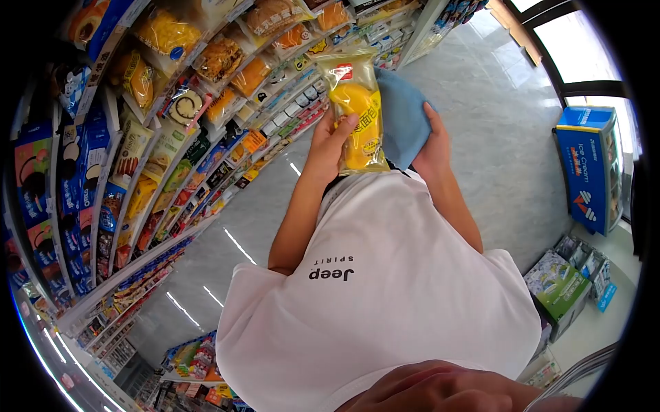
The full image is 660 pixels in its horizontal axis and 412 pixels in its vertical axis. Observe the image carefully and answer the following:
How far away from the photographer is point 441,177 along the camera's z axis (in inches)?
13.03

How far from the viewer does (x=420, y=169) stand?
35.3cm

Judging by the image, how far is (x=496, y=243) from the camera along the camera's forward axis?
1311 millimetres

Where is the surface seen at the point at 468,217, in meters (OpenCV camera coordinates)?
(0.289, 0.019, 0.352)

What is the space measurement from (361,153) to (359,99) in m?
0.084

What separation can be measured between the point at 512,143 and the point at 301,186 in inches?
70.79

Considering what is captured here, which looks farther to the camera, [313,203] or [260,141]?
[260,141]

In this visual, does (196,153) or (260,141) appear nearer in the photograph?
(196,153)

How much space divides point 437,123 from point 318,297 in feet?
1.033

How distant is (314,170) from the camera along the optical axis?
1.082 feet

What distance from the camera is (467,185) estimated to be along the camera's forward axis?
1.373 m

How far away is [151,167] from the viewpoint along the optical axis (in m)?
0.470

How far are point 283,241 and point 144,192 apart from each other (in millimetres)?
525

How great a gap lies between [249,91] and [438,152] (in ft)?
1.641

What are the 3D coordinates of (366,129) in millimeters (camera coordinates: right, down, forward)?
(60, -114, 287)

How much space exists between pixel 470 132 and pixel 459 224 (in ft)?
4.211

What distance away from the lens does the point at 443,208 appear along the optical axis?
1.162 ft

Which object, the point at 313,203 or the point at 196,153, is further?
the point at 196,153

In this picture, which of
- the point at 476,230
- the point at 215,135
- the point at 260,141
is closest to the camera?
the point at 476,230

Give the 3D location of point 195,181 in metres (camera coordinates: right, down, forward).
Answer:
(-0.580, -0.122, 0.822)

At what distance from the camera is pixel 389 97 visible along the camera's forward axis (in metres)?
0.321

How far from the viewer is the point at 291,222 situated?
0.386 m

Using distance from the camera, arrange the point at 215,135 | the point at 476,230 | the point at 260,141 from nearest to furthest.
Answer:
1. the point at 476,230
2. the point at 215,135
3. the point at 260,141
